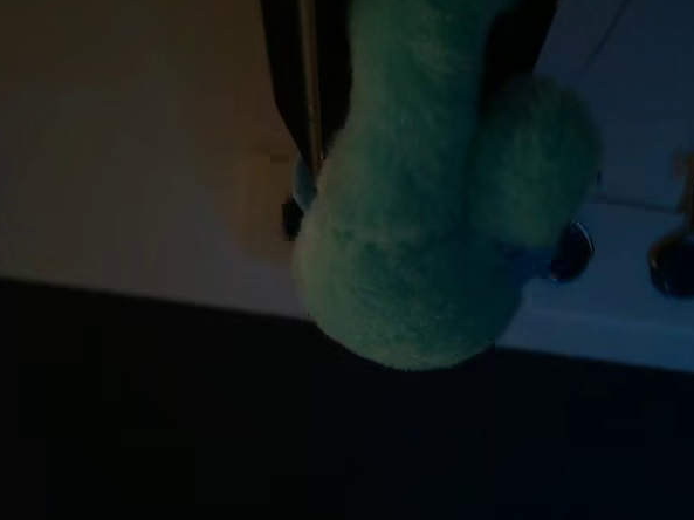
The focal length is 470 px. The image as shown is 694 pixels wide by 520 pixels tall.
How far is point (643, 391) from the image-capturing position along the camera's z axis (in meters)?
0.202

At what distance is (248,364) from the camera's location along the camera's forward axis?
20.9 cm

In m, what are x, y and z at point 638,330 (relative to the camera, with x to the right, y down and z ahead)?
(0.126, 0.031, 0.199)

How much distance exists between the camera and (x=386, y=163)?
0.063 m

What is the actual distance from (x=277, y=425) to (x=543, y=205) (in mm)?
179

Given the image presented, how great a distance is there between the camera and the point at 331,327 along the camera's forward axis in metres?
0.081

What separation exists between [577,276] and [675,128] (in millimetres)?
68

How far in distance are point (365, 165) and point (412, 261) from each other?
16 millimetres

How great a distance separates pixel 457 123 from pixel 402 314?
0.030m

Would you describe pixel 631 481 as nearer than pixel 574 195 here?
No

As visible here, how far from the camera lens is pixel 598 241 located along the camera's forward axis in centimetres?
19.6

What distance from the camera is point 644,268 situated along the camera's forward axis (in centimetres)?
19.7

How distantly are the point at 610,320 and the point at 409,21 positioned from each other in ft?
0.612

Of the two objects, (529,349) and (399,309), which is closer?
(399,309)

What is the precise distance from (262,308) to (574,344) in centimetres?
13.8

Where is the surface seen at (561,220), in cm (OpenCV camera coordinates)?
(3.1, -0.6, 6.7)

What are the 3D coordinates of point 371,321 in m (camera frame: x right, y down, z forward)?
(0.004, 0.010, 0.075)

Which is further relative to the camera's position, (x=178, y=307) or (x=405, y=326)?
(x=178, y=307)

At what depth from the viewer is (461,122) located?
61 mm

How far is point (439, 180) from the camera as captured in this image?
0.064 metres

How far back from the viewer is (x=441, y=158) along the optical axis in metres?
0.062
